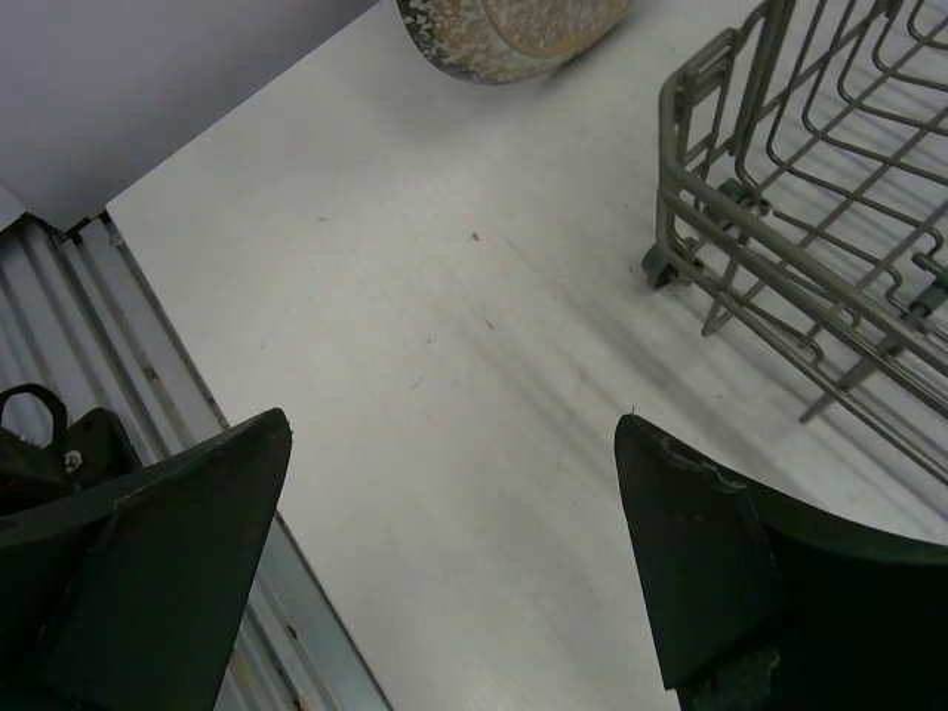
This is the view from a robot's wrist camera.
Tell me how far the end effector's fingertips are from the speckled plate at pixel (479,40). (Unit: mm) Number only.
244

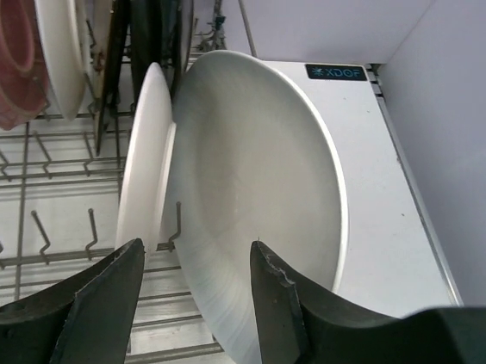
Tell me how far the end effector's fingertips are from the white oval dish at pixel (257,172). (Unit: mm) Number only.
109

